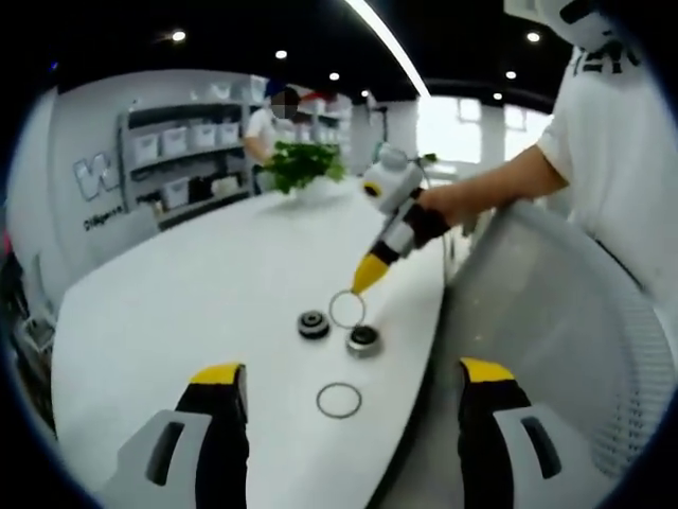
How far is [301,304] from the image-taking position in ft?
1.131

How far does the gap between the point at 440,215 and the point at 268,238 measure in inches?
19.36

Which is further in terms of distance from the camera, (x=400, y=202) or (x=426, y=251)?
(x=426, y=251)

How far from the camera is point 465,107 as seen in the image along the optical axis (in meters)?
3.598

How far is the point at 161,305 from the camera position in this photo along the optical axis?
0.334 meters

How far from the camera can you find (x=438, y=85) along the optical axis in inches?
142.40

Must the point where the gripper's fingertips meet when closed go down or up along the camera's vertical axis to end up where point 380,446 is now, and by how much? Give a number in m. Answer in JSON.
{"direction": "down", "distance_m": 0.107}

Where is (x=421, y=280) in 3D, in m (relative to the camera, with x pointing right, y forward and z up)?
(0.135, 0.391, -0.036)

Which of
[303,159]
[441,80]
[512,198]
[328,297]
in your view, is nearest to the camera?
[512,198]

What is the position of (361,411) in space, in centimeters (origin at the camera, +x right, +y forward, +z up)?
(1.5, 18.4, -14.7)

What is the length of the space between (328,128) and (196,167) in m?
2.592

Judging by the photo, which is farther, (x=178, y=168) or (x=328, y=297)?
(x=178, y=168)

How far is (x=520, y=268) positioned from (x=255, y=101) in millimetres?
3062

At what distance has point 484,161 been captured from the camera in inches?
152.35

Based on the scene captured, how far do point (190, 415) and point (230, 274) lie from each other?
0.436 m

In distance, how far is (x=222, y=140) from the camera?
1.862 meters

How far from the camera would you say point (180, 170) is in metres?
1.934

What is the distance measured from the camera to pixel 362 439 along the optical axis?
157mm

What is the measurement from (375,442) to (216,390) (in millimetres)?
158

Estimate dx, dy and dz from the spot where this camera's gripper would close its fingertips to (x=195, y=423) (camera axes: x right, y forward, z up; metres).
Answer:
(-0.056, -0.067, 0.002)

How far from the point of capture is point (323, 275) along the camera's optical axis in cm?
42.4

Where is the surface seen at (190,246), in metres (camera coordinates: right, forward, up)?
(-0.522, 0.622, 0.048)

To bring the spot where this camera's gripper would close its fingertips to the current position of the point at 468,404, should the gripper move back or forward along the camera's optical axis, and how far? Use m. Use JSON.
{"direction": "back", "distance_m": 0.050}

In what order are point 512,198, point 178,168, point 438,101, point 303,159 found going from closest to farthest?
point 512,198
point 303,159
point 178,168
point 438,101

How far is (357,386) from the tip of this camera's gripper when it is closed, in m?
0.123

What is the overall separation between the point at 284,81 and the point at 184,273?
4.022 metres

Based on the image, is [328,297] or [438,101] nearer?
[328,297]
